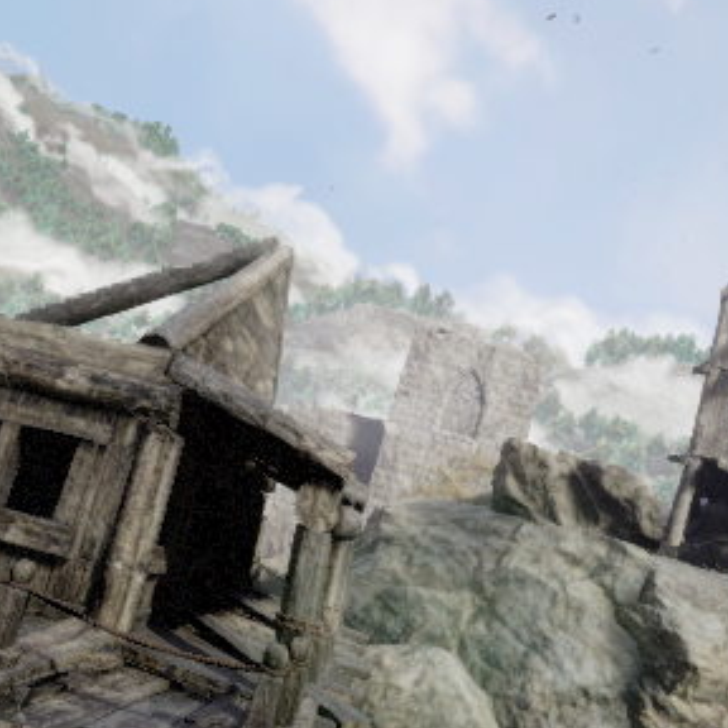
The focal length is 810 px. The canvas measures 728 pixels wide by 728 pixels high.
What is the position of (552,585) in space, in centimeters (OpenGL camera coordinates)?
(421, -483, -1836)

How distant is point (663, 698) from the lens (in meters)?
15.7

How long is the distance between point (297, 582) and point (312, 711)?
126 cm

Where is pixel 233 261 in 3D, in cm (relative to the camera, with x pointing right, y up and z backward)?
(-223, 181, -1400)

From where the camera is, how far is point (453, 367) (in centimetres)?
3607

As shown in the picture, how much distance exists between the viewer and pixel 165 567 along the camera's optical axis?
10.7 metres

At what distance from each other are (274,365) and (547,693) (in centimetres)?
846

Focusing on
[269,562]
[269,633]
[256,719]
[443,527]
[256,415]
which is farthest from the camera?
[269,562]

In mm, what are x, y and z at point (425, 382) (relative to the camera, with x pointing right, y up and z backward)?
(2817, -738, -36057)

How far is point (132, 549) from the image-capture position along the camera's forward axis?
29.5 feet

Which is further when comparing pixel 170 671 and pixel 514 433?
pixel 514 433

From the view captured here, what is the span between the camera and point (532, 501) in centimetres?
2062

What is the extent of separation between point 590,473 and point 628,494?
106 cm

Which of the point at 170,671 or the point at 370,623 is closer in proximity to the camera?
the point at 170,671

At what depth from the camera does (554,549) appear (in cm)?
1920

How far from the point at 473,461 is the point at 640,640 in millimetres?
18351

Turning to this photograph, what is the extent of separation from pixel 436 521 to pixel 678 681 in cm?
788

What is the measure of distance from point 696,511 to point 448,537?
27.6 ft

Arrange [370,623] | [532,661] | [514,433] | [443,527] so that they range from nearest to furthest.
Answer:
[532,661]
[370,623]
[443,527]
[514,433]

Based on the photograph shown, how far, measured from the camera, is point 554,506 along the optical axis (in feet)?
66.2

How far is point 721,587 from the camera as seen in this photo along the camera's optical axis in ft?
58.9

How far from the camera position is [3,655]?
678 cm

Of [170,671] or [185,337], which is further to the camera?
[185,337]
